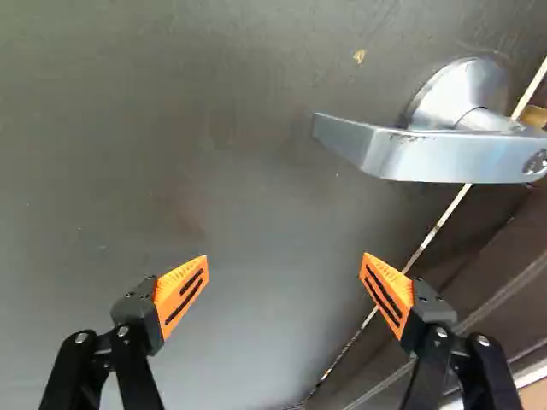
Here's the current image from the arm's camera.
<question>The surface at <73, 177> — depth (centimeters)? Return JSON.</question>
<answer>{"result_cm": 13.3}</answer>
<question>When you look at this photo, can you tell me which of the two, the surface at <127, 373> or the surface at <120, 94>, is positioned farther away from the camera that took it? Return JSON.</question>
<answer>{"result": "surface at <120, 94>"}</answer>
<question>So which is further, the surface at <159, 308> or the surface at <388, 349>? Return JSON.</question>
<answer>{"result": "surface at <388, 349>"}</answer>
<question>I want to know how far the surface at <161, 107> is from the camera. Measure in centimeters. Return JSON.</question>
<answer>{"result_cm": 12.5}</answer>
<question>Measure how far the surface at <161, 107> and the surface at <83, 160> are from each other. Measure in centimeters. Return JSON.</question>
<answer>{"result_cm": 6.3}</answer>
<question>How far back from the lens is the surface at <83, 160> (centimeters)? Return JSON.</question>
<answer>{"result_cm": 12.9}</answer>
